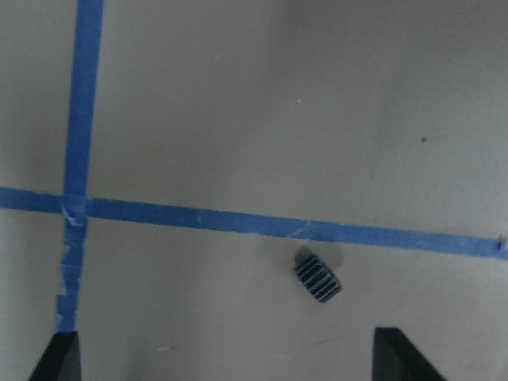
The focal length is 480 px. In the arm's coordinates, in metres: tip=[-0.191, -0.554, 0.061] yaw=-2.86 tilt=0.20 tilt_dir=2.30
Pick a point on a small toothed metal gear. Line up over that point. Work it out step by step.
Small toothed metal gear: pixel (315, 274)
Where the gripper would land: (200, 248)
Gap right in the image ~ 0.054 m
Gap up in the image ~ -0.015 m
Image right, in the arm's axes = (cos(yaw), sin(yaw)) = (cos(-2.86), sin(-2.86)) = (-0.961, -0.278)
Image up, in the arm's axes = (-sin(yaw), cos(yaw)) = (0.278, -0.961)
Move = gap right * image right + gap up * image up = 0.054 * (-0.961, -0.278) + (-0.015) * (0.278, -0.961) = (-0.056, -0.001) m
Target = tip + move = (-0.191, -0.554) + (-0.056, -0.001) = (-0.247, -0.555) m
Length of the move = sqrt((-0.056)**2 + (-0.001)**2) = 0.056 m
Lined up before the move (within 0.02 m)? 0.056 >= 0.02, so no
